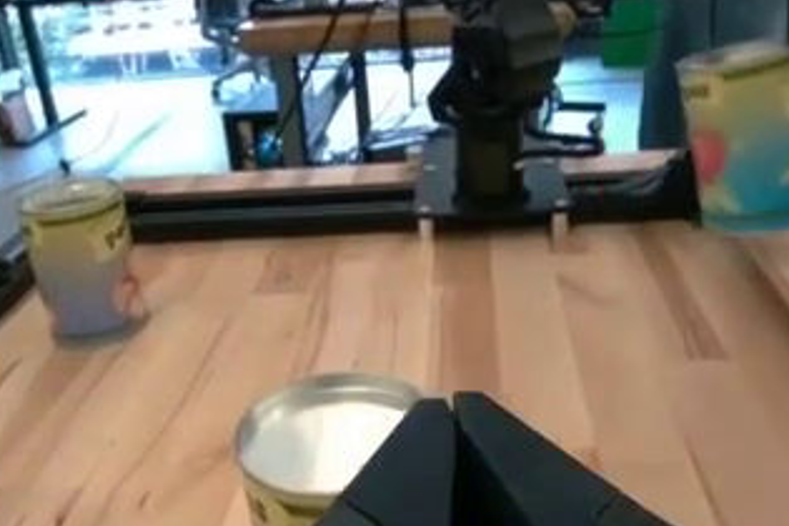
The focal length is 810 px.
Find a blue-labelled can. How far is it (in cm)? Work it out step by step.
Pixel: (750, 131)
Edges: (737, 47), (768, 232)
Size in pixels = √((768 - 737)² + (232 - 47)²) = 188 px
Real size ≈ 10.6 cm
Depth = focal length · real size / size in pixels = 810 · 10.6 / 188 = 45.7 cm
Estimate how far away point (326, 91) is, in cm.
269.7
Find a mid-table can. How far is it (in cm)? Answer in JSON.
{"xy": [321, 422], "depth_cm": 27.4}
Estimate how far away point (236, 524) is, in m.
0.37
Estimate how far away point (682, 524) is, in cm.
34.8
